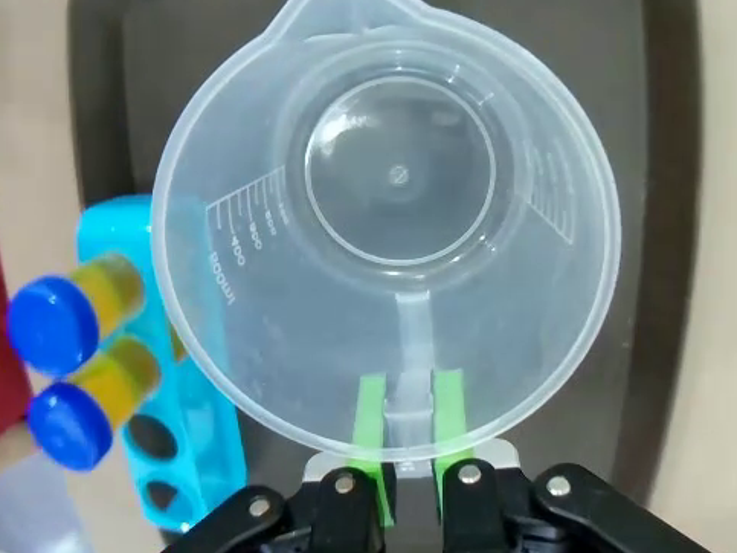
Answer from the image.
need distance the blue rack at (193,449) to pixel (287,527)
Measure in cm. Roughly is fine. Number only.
16
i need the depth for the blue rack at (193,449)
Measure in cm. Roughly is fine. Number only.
24
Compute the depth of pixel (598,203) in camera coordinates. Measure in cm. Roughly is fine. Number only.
10
